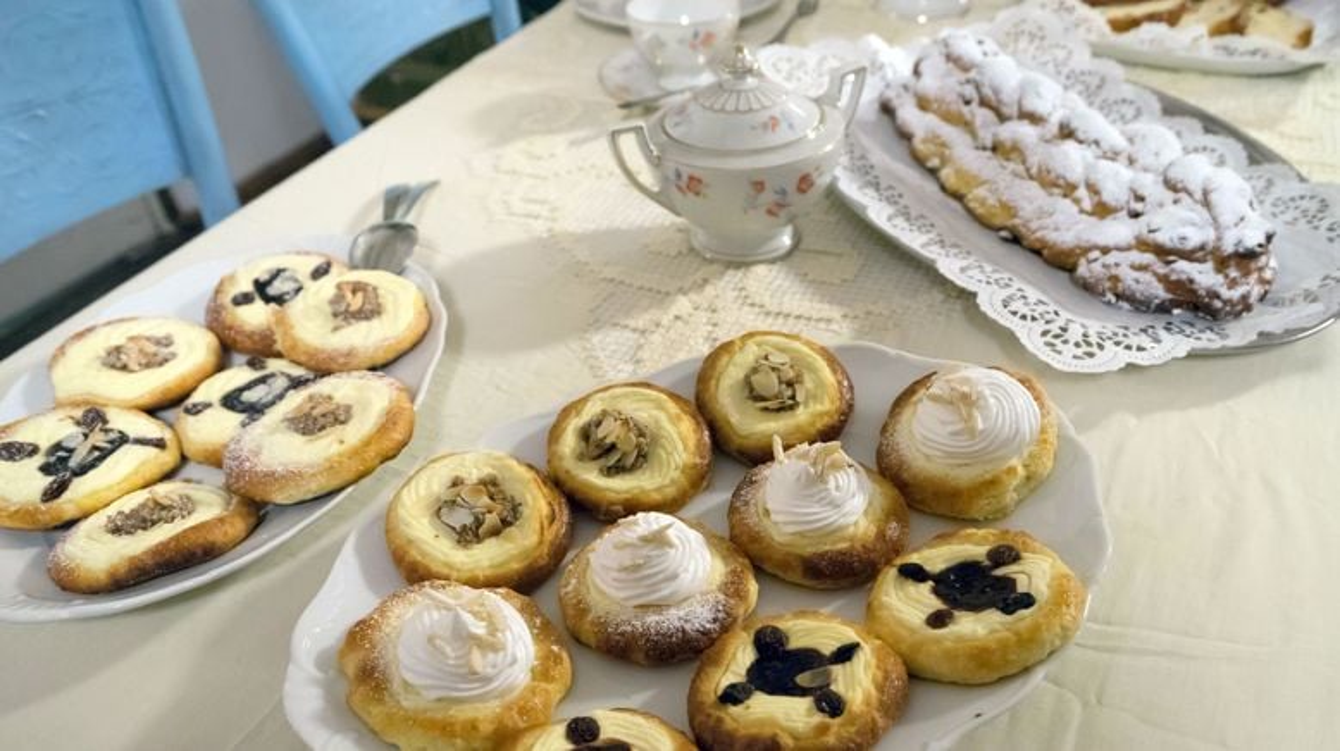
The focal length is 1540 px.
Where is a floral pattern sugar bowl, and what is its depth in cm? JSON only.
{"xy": [743, 157], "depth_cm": 86.6}
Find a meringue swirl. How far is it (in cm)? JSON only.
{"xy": [465, 646], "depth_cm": 64.1}
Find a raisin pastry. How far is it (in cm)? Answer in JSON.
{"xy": [975, 605], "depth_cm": 65.4}
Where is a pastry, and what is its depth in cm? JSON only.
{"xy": [1085, 183], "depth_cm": 91.5}
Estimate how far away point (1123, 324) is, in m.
0.838
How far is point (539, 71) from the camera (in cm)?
120.5
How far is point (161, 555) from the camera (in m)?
0.712
